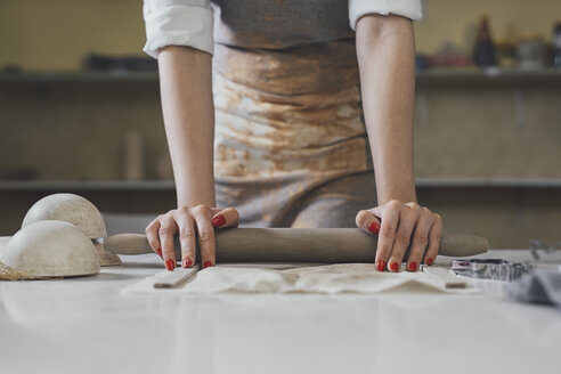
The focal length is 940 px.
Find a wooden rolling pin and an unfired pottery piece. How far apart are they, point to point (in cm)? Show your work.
Wooden rolling pin: pixel (294, 245), depth ≈ 104.0 cm
Unfired pottery piece: pixel (74, 217), depth ≈ 108.3 cm
Gap in the image plane ≈ 25.4 cm
Depth gap = 108.3 − 104.0 = 4.3 cm
Straight-line distance = √(gap in the image plane² + depth gap²) = √(25.4² + 4.3²) = 25.8 cm
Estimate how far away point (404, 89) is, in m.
1.212
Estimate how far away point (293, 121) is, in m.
1.470
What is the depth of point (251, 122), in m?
1.493
